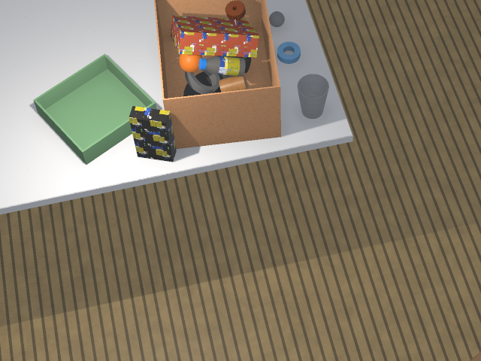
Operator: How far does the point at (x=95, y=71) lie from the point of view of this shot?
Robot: 2.83 metres
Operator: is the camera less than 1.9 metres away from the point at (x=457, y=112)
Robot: No
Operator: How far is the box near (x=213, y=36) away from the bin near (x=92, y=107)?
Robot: 0.42 metres
